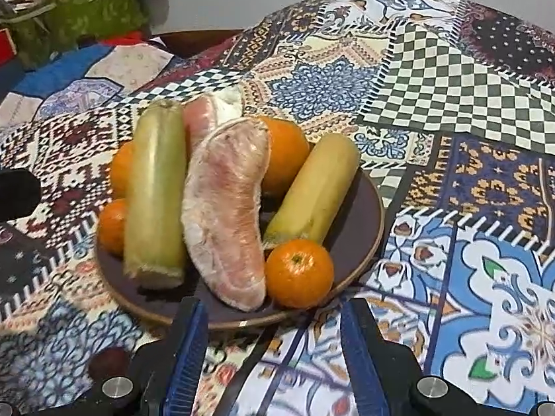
Query: If the image were mistakenly rotated a full 360 degrees, which side of centre would the long yellow-green fruit located at column 155, row 254 land on, left or right?
Result: left
Query: If the picture were rotated 90 degrees to the left, would the long yellow-green fruit located at column 155, row 254 sit below or above the tangerine located at column 299, row 270?
Result: below
